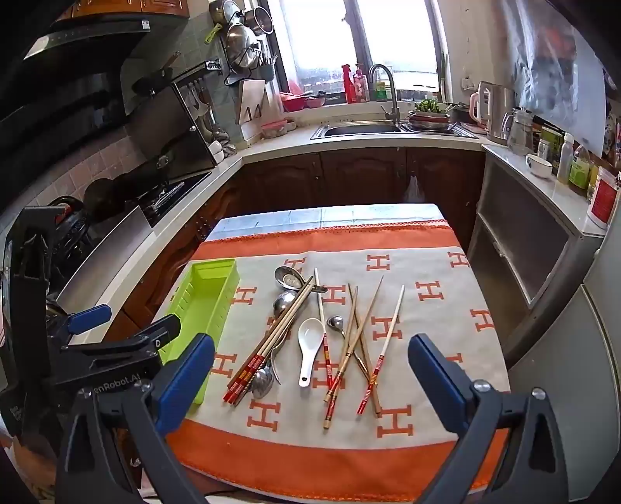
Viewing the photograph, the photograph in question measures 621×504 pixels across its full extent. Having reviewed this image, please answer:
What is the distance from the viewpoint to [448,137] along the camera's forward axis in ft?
2.552

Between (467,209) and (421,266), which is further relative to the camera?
(467,209)

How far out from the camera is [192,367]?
8.9cm

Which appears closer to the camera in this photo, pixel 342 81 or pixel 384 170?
pixel 384 170

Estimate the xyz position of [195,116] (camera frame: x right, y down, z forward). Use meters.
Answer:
(-0.593, -0.770, 0.920)

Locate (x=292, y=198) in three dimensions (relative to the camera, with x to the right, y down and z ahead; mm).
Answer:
(-91, -320, 1073)

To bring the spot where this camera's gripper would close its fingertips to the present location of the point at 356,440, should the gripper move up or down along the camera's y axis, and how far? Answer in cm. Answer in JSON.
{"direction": "down", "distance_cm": 17.6}

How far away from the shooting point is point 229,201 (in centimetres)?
90.6

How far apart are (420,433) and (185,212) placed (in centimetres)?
75.9

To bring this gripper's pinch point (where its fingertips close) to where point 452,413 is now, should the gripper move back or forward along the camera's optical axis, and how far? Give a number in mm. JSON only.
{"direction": "back", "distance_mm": 63}

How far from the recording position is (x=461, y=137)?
2.548ft

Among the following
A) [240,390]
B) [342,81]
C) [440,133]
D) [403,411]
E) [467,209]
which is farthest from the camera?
[342,81]

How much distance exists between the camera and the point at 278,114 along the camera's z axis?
1223 millimetres

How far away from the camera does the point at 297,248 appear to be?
534mm

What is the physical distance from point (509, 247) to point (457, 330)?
617 millimetres

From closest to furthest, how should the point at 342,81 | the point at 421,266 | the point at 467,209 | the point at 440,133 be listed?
the point at 421,266 → the point at 440,133 → the point at 467,209 → the point at 342,81

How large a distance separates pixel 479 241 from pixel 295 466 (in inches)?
45.10

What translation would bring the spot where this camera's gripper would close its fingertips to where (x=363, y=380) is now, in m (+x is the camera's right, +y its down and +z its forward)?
(0.070, 0.117, 0.164)

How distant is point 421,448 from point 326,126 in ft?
4.666

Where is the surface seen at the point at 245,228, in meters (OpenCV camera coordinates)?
(-0.188, -0.113, 0.657)

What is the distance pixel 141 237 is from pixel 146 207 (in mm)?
196

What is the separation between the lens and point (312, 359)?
318mm

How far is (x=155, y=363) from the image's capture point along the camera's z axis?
104 mm

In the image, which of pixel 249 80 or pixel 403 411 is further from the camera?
pixel 249 80

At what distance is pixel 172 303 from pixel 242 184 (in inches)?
29.37

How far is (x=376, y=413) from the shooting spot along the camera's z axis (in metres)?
0.253

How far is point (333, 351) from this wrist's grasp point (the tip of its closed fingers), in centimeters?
22.6
